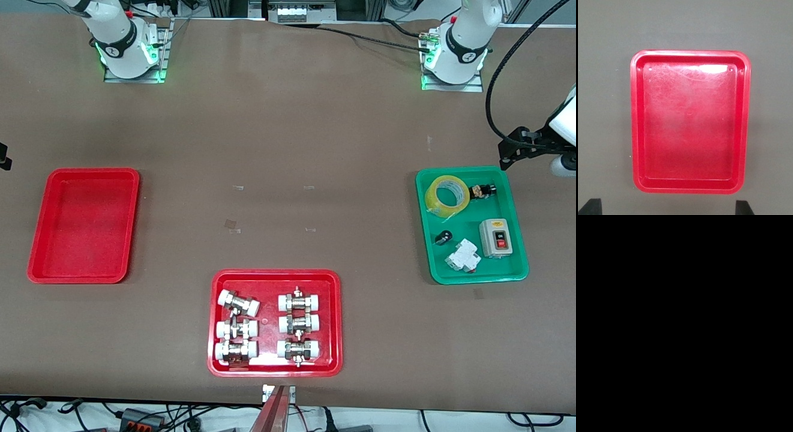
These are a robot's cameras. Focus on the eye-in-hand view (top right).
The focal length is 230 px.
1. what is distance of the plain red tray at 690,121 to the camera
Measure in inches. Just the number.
21.5
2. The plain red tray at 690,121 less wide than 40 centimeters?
yes
